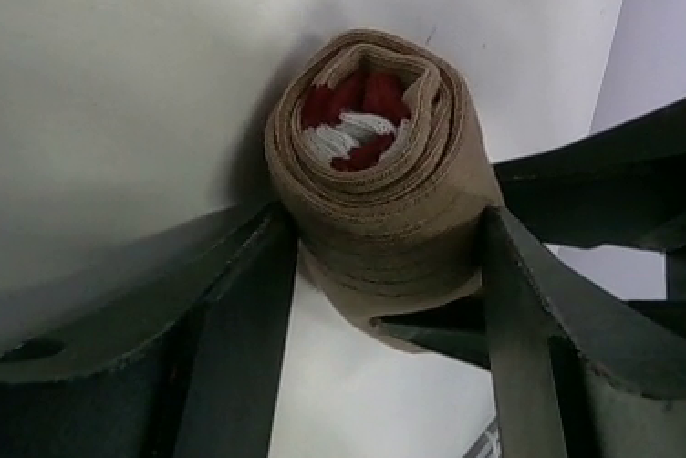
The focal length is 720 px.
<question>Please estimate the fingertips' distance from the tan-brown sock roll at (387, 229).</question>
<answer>22 mm</answer>
